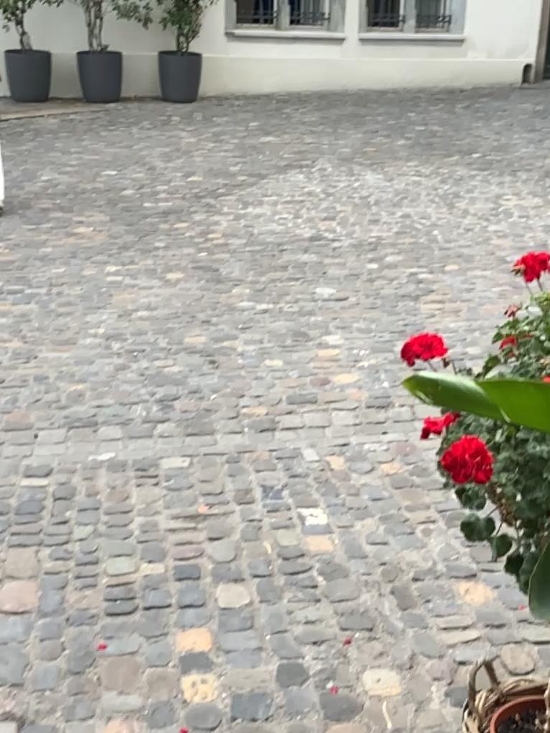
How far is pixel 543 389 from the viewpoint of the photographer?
4.30ft

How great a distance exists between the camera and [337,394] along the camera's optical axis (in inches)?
176

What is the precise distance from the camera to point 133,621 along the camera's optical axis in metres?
2.94

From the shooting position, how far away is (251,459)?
3940 millimetres

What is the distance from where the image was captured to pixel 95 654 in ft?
9.16

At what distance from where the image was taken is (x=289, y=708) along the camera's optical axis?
256cm

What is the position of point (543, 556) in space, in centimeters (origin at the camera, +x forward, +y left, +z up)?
(140, -33, -23)

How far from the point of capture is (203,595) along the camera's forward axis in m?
3.07

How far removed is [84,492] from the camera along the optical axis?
3718 mm

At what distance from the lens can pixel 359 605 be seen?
2995 millimetres
